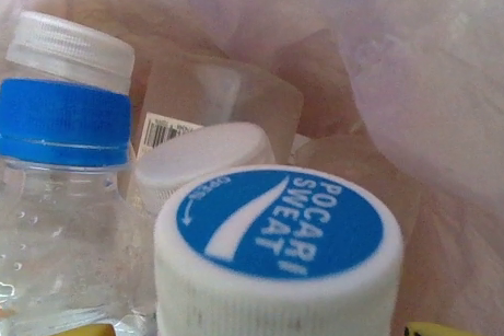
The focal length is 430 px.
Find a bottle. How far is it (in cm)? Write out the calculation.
Position in the image: (194, 91)
Opposite edges: (144, 104), (301, 111)
Size in the image = √((301 − 144)² + (111 − 104)²) = 157 px
Real size ≈ 5.8 cm
Depth = focal length × real size ÷ size in the image = 430 × 5.8 ÷ 157 = 15.9 cm
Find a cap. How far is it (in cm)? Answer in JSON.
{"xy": [77, 53], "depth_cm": 13.5}
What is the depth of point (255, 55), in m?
0.15
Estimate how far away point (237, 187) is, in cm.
7.4
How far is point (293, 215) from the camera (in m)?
0.07
